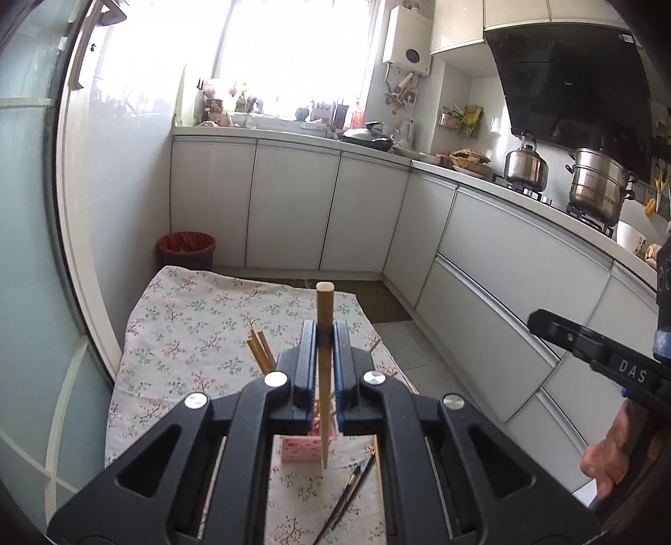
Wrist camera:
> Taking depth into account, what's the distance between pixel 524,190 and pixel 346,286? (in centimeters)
104.3cm.
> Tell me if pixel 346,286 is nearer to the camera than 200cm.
Yes.
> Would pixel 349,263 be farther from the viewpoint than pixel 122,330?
Yes.
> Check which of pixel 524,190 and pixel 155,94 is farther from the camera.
Pixel 524,190.
